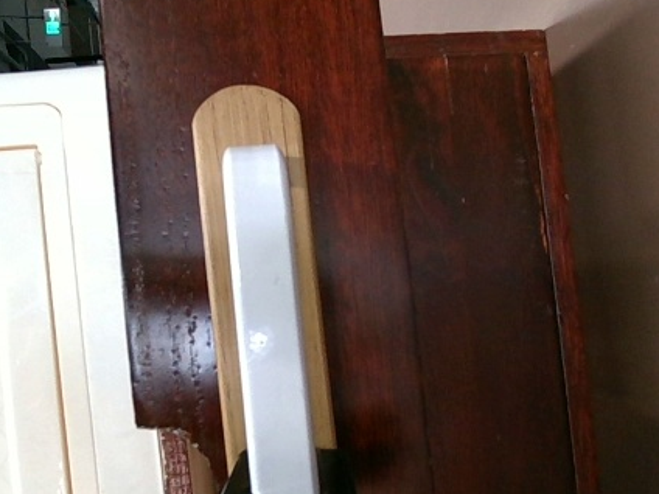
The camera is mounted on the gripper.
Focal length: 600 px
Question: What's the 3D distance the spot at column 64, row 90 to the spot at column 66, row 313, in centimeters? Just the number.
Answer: 10.0

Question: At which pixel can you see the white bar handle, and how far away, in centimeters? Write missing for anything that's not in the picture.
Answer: column 271, row 345, 13.3 centimeters

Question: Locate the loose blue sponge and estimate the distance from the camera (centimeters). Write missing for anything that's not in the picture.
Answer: missing

